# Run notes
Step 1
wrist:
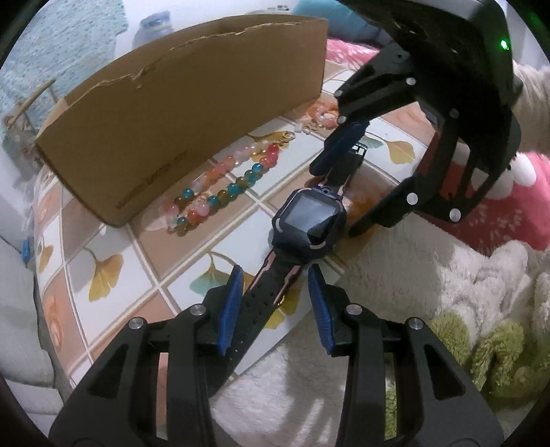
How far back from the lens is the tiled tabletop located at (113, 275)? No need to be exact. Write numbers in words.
Thirteen centimetres.

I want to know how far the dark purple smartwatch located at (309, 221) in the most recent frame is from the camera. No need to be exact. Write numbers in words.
Thirteen centimetres.

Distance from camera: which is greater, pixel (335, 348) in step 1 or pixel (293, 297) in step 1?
Pixel (293, 297) in step 1.

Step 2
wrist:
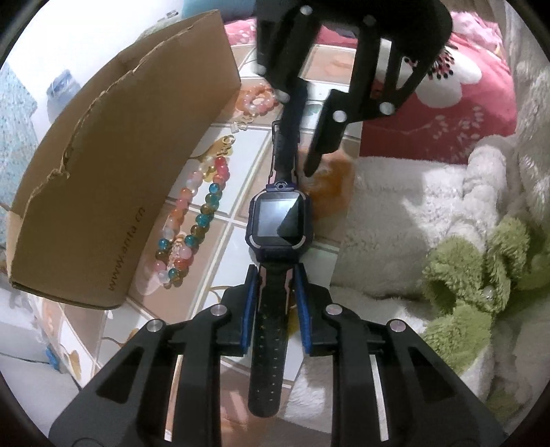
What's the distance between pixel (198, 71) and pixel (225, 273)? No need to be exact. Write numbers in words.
Eighteen centimetres.

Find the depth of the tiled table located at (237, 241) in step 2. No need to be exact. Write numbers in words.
Fifteen centimetres.

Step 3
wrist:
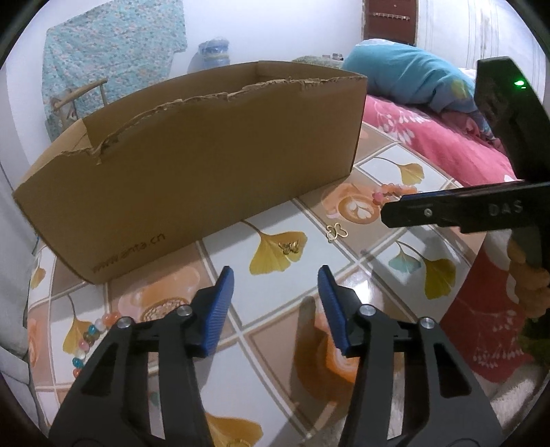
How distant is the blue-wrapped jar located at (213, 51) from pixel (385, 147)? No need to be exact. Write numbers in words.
One hundred sixty-eight centimetres.

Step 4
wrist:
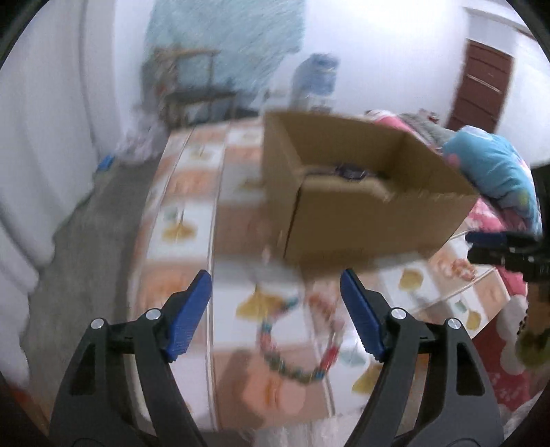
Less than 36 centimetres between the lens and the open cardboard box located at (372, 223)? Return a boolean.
True

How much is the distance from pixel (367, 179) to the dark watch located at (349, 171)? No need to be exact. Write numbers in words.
Five centimetres.

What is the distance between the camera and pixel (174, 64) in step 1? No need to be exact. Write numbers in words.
Ten centimetres.

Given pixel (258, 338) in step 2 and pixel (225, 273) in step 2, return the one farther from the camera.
Pixel (225, 273) in step 2.

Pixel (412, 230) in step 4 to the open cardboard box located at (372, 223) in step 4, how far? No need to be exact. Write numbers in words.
Eight centimetres.

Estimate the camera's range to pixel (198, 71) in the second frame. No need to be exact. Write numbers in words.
Sixteen centimetres.

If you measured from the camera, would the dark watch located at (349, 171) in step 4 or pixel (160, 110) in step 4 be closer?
The dark watch located at (349, 171) in step 4.

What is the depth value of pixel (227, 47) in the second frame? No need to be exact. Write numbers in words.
Eighteen centimetres.

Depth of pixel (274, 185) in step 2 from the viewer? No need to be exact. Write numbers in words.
Fourteen centimetres.

